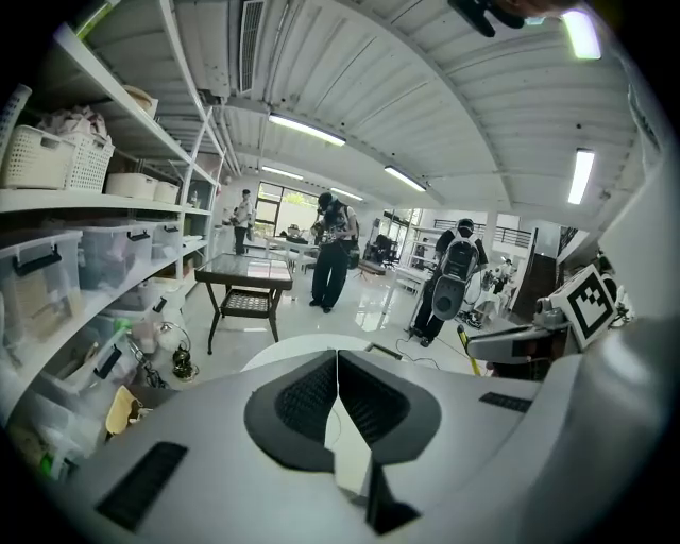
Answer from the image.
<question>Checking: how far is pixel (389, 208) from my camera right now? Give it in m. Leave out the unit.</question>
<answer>4.61</answer>
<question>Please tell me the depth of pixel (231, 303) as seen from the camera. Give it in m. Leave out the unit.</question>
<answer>1.14</answer>
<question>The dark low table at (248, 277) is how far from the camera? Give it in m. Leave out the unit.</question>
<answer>0.90</answer>
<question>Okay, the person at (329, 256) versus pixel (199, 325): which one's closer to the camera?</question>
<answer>pixel (199, 325)</answer>
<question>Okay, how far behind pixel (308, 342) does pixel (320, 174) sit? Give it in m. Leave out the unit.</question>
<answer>3.62</answer>
